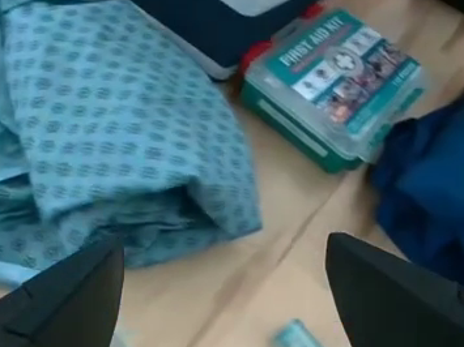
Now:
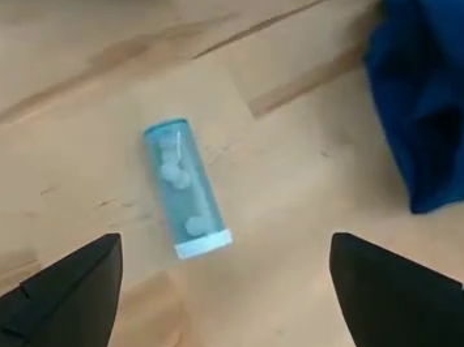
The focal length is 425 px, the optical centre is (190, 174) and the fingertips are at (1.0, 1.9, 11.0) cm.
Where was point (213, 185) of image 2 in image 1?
out of view
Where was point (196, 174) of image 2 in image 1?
out of view
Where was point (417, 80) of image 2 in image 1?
[420, 228]
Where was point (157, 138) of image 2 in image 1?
[285, 338]
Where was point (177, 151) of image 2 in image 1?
[300, 341]
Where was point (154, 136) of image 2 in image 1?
[283, 337]
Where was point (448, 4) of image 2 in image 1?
[422, 189]
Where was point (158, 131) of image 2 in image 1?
[285, 333]
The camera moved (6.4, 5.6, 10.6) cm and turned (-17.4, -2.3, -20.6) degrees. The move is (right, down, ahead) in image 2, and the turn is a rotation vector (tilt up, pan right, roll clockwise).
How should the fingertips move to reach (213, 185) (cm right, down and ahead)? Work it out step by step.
Match in image 1: out of view, so can't triangulate
Depth by eye ≈ 21.6 cm
Right of the camera = (x − centre x) × depth ÷ focal length = (213 − 190) × 21.6 ÷ 425 = 1.2 cm
Down from the camera = (y − centre y) × depth ÷ focal length = (185 − 174) × 21.6 ÷ 425 = 0.6 cm
From the fingertips = (right, down, depth) − fingertips = (1.2, 0.6, 21.6) − (1.0, 1.9, 11.0) = (0.2, -1.3, 10.6) cm
Between the fingers? no
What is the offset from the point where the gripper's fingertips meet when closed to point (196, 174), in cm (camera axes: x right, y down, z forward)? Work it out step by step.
Match in image 1: out of view, so can't triangulate
Depth by eye ≈ 19.5 cm
Right of the camera = (x − centre x) × depth ÷ focal length = (196 − 190) × 19.5 ÷ 425 = 0.3 cm
Down from the camera = (y − centre y) × depth ÷ focal length = (174 − 174) × 19.5 ÷ 425 = 0.0 cm
From the fingertips = (right, down, depth) − fingertips = (0.3, 0.0, 19.5) − (1.0, 1.9, 11.0) = (-0.7, -1.9, 8.5) cm
Between the fingers? no
